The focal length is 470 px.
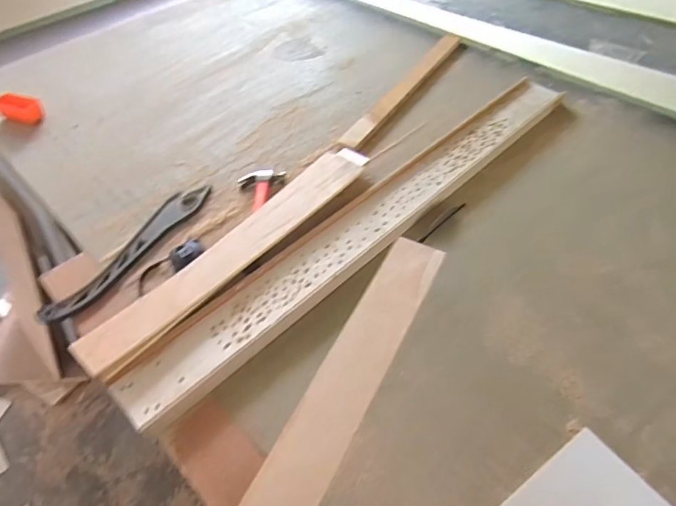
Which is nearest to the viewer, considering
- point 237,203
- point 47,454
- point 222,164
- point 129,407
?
point 129,407

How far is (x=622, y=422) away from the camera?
63.8cm

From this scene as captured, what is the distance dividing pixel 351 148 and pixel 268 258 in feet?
1.145

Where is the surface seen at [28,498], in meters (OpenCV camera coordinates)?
(-0.890, 0.706, 1.338)

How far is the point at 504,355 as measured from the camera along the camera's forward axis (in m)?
0.725

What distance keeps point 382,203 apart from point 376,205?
0.013 meters

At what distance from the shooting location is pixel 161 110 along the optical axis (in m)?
1.235

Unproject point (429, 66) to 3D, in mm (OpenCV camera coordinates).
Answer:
(245, -503, 1252)

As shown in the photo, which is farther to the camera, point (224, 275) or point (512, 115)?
point (512, 115)

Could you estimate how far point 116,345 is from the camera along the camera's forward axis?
0.698 metres

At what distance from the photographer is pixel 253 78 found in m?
1.315

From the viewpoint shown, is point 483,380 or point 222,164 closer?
point 483,380

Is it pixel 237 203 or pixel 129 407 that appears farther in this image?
pixel 237 203

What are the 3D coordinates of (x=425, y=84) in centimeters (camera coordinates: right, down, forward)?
(22.4, -43.2, 119.4)

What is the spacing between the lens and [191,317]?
74.6 cm

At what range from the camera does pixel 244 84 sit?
130.0 cm

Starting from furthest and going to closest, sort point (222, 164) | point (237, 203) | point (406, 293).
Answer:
1. point (222, 164)
2. point (237, 203)
3. point (406, 293)

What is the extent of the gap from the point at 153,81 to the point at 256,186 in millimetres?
634

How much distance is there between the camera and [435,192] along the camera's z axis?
935 mm

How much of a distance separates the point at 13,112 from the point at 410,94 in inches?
39.48

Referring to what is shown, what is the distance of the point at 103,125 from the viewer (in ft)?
3.837

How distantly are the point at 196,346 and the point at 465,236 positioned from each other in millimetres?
531

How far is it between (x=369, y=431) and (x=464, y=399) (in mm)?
152
